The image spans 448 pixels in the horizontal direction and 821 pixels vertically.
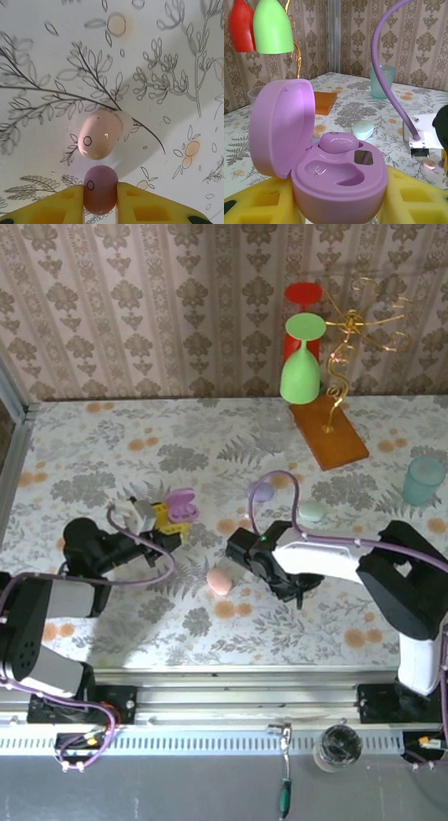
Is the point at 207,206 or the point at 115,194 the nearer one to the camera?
the point at 115,194

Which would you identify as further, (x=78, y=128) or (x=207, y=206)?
(x=207, y=206)

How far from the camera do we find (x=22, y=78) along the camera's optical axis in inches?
2.91

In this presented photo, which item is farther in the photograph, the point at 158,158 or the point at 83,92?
the point at 158,158

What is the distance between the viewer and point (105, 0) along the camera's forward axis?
82mm

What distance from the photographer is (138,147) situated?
11.4 centimetres

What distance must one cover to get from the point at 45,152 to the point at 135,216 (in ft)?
0.144

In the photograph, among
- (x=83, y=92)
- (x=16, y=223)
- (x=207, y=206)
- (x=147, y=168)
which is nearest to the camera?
(x=16, y=223)

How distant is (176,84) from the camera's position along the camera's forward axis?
0.378 ft

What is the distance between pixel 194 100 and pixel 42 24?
9.4 cm

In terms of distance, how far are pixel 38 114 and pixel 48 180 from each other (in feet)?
0.103

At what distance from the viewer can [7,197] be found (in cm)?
8.3

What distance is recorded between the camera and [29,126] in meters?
0.080

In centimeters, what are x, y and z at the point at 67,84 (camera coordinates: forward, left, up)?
(8.3, 1.8, 1.1)

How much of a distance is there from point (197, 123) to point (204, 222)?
8.1 centimetres

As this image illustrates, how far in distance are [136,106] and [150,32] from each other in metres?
0.035

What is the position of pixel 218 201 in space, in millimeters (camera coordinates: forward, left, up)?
(180, -90, -76)

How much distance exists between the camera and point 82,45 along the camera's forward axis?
0.082 m

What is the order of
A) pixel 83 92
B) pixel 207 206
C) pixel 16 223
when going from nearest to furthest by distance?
pixel 16 223
pixel 83 92
pixel 207 206

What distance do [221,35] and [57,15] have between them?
0.095 meters

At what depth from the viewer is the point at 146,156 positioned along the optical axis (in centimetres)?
11.9

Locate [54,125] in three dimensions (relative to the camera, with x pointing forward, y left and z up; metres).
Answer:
(0.085, 0.024, -0.006)

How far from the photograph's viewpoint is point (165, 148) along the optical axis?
0.411 ft
